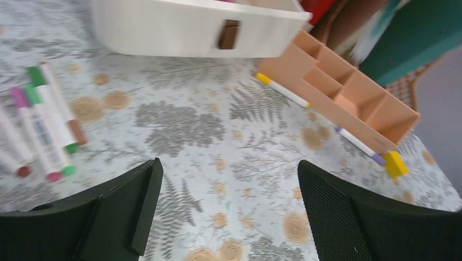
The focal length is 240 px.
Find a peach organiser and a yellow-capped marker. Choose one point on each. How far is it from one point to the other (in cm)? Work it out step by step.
Peach organiser: pixel (352, 100), depth ≈ 50.1 cm
Yellow-capped marker: pixel (260, 76), depth ≈ 45.2 cm
Offset in the image plane ≈ 20.7 cm
Depth offset = 50.1 − 45.2 = 4.9 cm
Distance = √(offset in the image plane² + depth offset²) = √(20.7² + 4.9²) = 21.3 cm
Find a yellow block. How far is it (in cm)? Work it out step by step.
Position in the image: (395, 167)
Opposite edges: (388, 153), (400, 176)
Apparent span = √((400 − 388)² + (176 − 153)²) = 26 px
Physical span ≈ 4.9 cm
Depth = focal length × physical span / apparent span = 240 × 4.9 / 26 = 45.2 cm
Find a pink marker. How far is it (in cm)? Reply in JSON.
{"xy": [34, 128], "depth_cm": 25.5}
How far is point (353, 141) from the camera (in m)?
0.47
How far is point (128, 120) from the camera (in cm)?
31.2
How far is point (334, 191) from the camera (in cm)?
9.5
